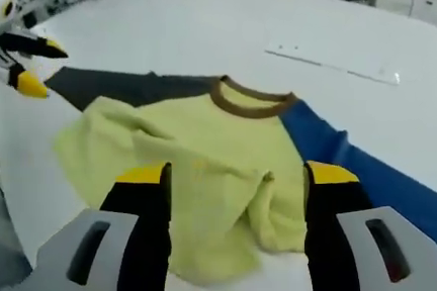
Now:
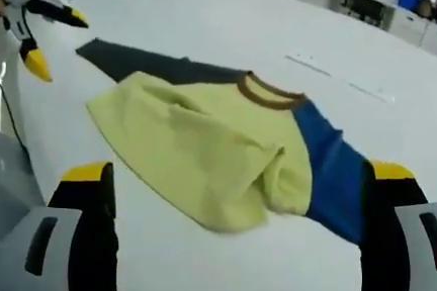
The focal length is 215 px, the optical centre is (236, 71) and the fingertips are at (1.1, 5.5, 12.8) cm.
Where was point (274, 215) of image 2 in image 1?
[269, 257]
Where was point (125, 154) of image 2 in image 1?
[89, 196]
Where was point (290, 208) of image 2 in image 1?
[289, 249]
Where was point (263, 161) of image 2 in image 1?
[246, 193]
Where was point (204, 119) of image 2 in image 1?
[169, 146]
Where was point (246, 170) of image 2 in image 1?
[224, 207]
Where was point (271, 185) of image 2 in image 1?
[260, 222]
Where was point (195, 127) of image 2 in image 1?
[160, 157]
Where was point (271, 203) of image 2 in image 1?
[263, 245]
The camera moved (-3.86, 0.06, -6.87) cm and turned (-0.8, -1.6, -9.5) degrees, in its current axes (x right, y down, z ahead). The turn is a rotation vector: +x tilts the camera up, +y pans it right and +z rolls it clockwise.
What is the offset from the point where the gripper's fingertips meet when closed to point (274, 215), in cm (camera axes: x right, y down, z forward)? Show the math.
Same point in image 1: (269, 257)
Lens distortion: too large to triangulate
Depth ≈ 20.6 cm
Right of the camera ≈ 4.4 cm
Down from the camera ≈ 16.9 cm
From the fingertips = (right, down, depth) - fingertips = (4.4, 16.9, 20.6) - (1.1, 5.5, 12.8) = (3.3, 11.4, 7.8) cm
Between the fingers? no
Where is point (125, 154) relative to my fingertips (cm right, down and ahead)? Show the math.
Same point in image 1: (89, 196)
Lens distortion: too large to triangulate
Depth ≈ 25.5 cm
Right of the camera ≈ -15.5 cm
Down from the camera ≈ 11.6 cm
From the fingertips = (right, down, depth) - fingertips = (-15.5, 11.6, 25.5) - (1.1, 5.5, 12.8) = (-16.6, 6.1, 12.7) cm
Between the fingers? no
